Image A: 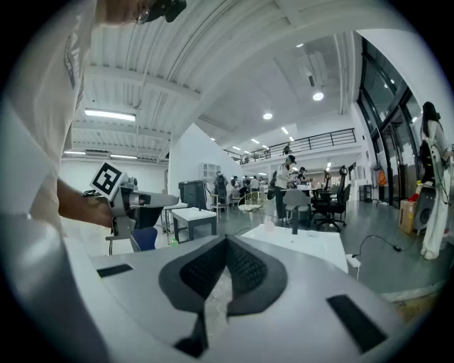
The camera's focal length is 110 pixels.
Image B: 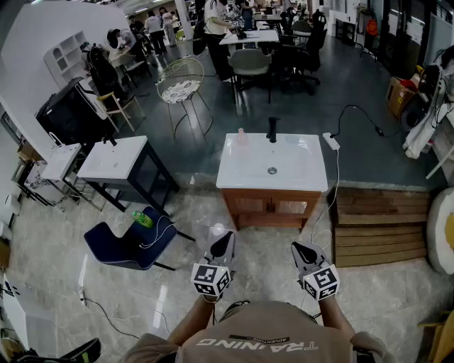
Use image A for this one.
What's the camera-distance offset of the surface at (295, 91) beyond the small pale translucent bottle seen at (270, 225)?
About 300 centimeters.
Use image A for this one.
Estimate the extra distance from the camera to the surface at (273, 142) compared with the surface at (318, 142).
About 350 centimeters.
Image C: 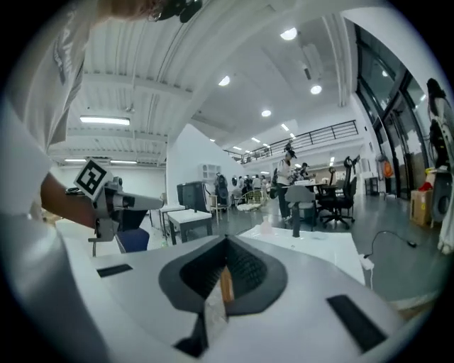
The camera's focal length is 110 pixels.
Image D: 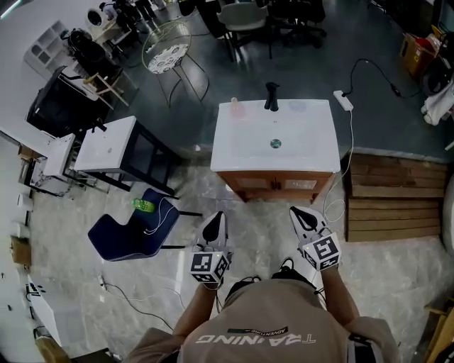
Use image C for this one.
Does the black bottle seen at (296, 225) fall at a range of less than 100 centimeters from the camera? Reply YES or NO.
YES.
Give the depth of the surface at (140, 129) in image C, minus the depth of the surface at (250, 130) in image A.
-498 centimeters.
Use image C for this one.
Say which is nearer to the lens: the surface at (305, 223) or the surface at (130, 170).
The surface at (305, 223).
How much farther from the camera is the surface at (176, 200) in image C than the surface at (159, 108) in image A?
75 centimeters.
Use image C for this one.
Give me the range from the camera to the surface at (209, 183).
About 411 centimeters.
